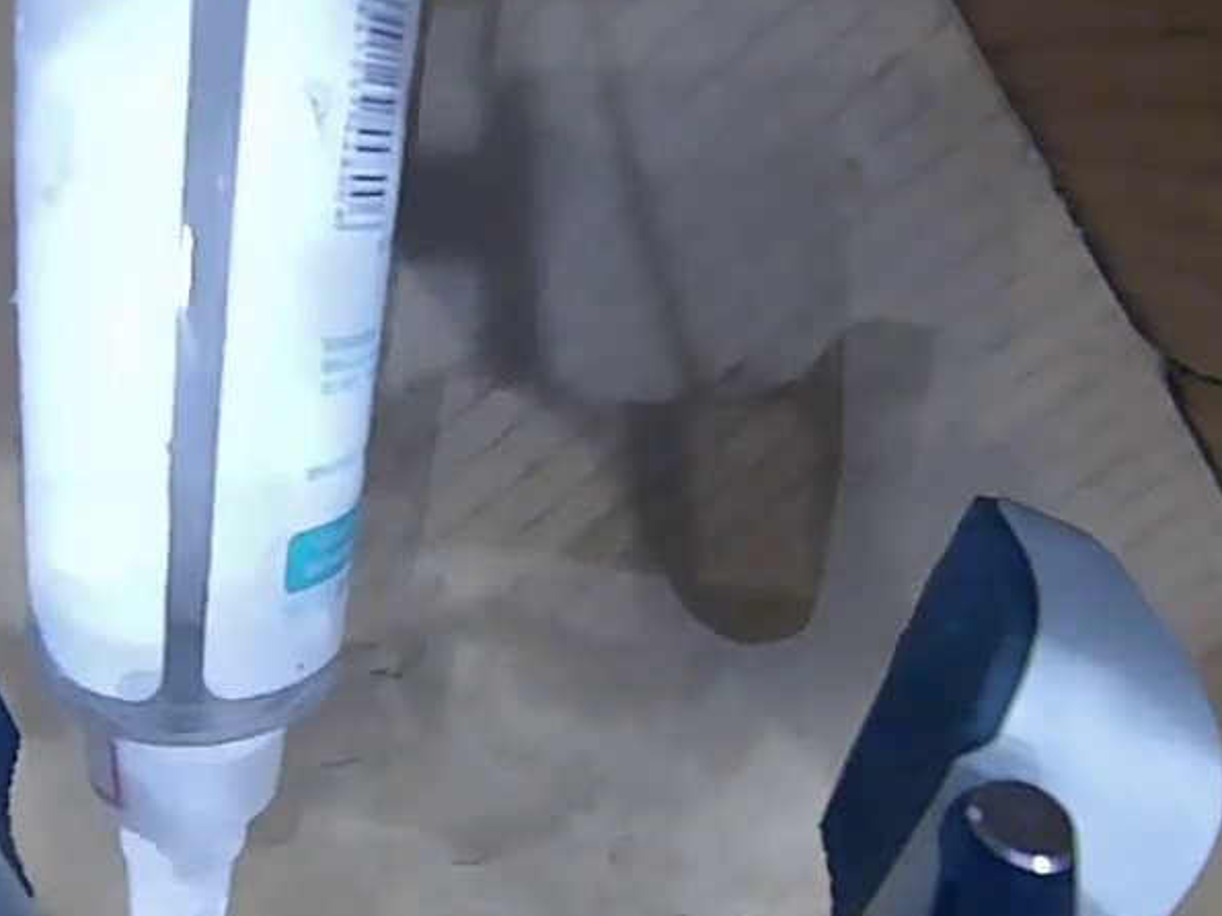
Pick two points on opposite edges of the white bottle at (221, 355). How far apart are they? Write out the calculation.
True size ≈ 3.5 cm
Endpoints: (19, 352), (376, 358)
Size in pixels = √((376 - 19)² + (358 - 352)²) = 357 px
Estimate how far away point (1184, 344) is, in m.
0.12
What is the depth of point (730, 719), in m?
0.16
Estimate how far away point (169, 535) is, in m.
0.10
